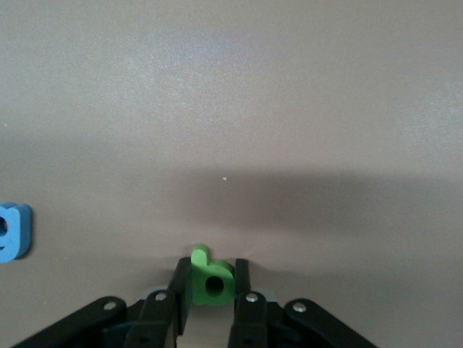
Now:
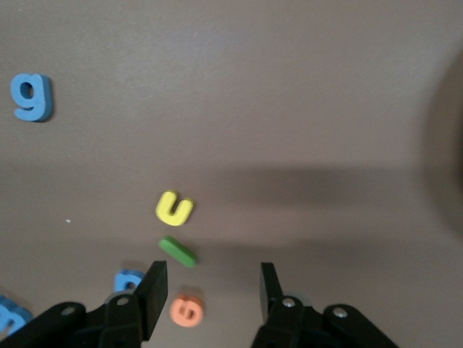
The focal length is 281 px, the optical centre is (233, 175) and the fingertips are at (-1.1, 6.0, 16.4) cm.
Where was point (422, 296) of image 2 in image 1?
out of view
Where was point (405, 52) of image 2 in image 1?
out of view
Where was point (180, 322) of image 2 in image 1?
out of view
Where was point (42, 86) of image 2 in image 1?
[19, 221]
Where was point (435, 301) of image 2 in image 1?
out of view
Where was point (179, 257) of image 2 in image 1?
out of view
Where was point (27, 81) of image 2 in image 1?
[1, 215]
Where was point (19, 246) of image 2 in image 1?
out of view
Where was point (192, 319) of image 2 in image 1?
out of view
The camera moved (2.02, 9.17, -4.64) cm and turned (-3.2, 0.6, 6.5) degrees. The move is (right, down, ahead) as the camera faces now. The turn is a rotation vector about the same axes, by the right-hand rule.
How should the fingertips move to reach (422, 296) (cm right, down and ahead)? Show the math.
Same point in image 1: out of view, so can't triangulate
Depth ~ 23.2 cm
Right of the camera ~ 15.8 cm
Down from the camera ~ 10.1 cm
Offset = (right, down, depth) - fingertips = (15.8, 10.1, 23.2) - (-1.1, 6.0, 16.4) = (16.9, 4.1, 6.8) cm
If I closed now, would that point be between the fingertips? no
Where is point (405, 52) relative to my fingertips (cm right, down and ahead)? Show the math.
Same point in image 1: out of view, so can't triangulate
Depth ~ 19.7 cm
Right of the camera ~ 12.2 cm
Down from the camera ~ -8.7 cm
Offset = (right, down, depth) - fingertips = (12.2, -8.7, 19.7) - (-1.1, 6.0, 16.4) = (13.3, -14.7, 3.3) cm
If I closed now, would that point be between the fingertips? no
